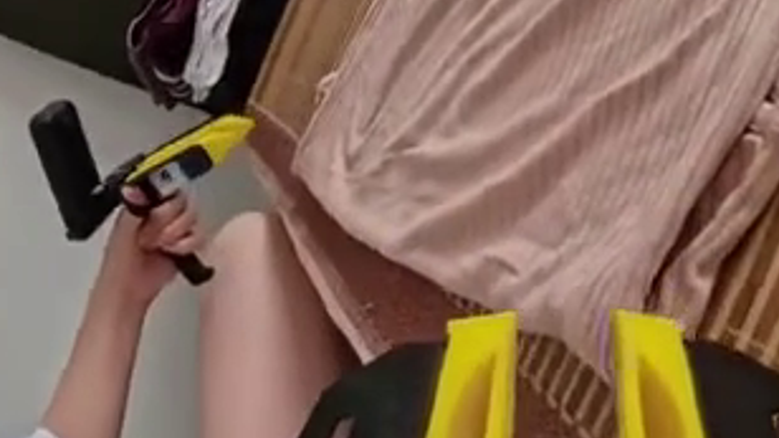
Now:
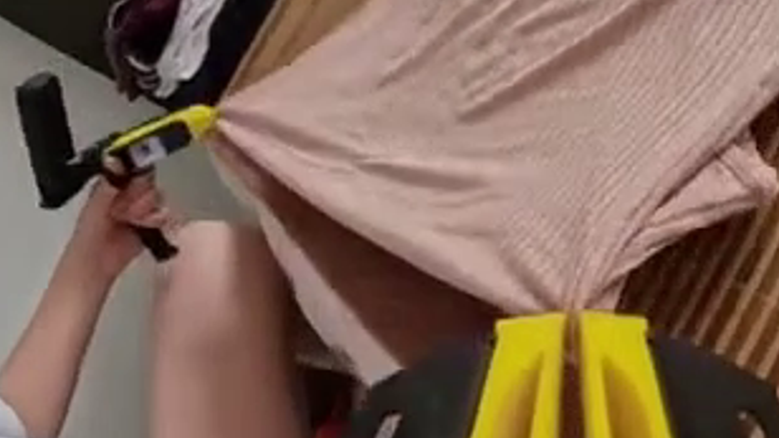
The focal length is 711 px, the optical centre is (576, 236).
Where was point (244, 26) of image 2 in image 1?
[262, 26]
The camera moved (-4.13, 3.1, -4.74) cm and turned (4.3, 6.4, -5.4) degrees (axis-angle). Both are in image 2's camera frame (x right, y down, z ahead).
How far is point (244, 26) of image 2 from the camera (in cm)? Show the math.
Same point in image 1: (262, 26)
Lens distortion: too large to triangulate
Depth ≈ 102.6 cm
